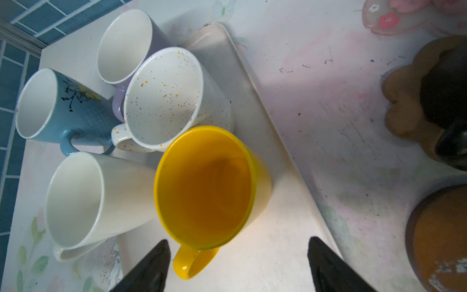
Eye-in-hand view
**If the speckled cream mug at column 164, row 98 were shoved sideways into the plain white mug at column 75, row 199, which side of the speckled cream mug at column 164, row 98 would take the hit, left or right, as the camera sees it?**
left

**Name the side of the plain white mug at column 75, row 199 where the speckled cream mug at column 164, row 98 isn't, right or left.**
left

**With columns numbered from the right edge, is the column shift that would bring the paw-print coaster at column 401, row 106 to the centre positive or negative?**
positive

